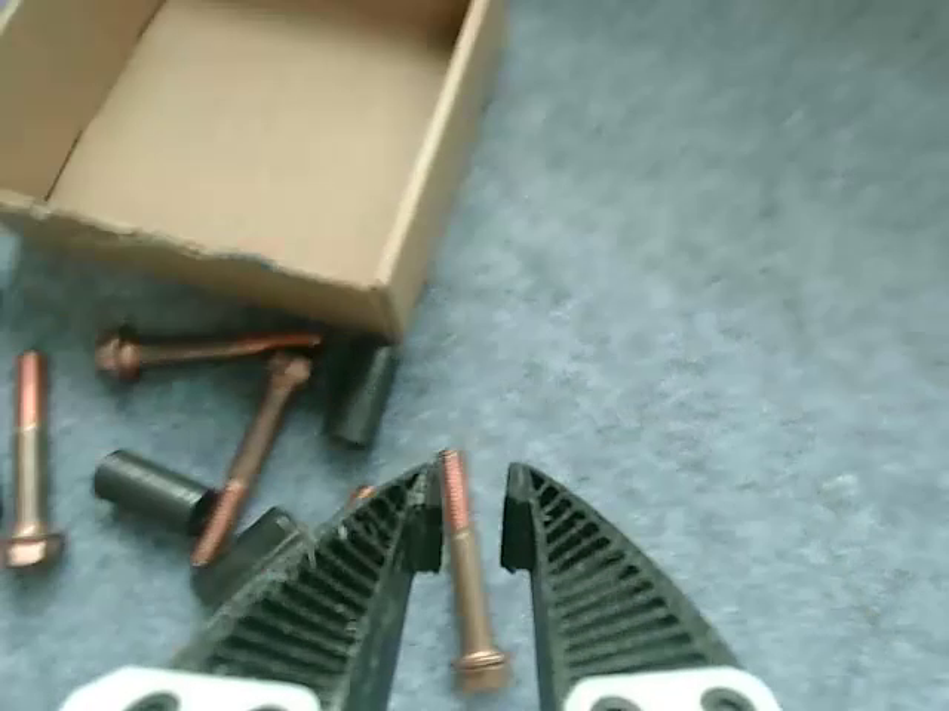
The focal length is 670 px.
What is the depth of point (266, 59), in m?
0.280
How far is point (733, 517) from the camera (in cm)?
22.7
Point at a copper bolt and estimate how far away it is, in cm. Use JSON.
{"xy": [123, 354], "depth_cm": 22.5}
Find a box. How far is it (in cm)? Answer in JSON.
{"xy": [261, 151], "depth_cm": 26.5}
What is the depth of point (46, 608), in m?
0.212
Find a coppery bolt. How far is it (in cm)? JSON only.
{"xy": [34, 544], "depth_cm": 20.5}
